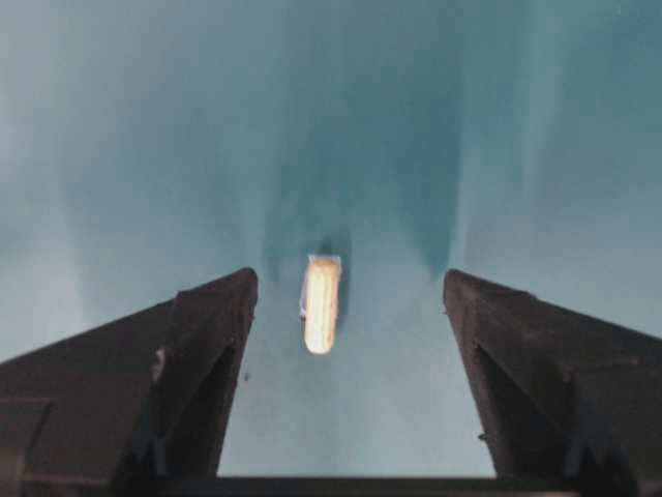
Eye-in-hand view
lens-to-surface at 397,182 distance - 14.8 centimetres
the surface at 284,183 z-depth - 14.9 centimetres
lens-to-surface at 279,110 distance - 14.4 centimetres
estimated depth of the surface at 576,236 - 15.0 centimetres
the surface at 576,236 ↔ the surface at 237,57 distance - 8.4 centimetres
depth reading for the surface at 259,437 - 17.1 centimetres
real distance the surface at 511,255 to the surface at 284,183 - 5.4 centimetres
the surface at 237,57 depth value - 14.1 centimetres
